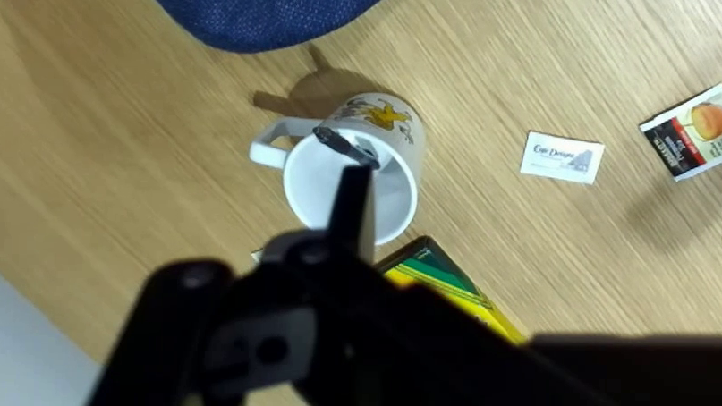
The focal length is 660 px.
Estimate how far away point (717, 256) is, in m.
0.527
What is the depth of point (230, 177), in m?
0.581
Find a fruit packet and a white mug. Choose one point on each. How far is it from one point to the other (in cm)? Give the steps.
Fruit packet: at (696, 133), depth ≈ 48.1 cm
White mug: at (374, 120), depth ≈ 45.5 cm
Gap across the image ≈ 23.4 cm
Depth gap = 48.1 - 45.5 = 2.6 cm
Distance = √(gap across the image² + depth gap²) = √(23.4² + 2.6²) = 23.5 cm
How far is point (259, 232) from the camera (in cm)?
60.3
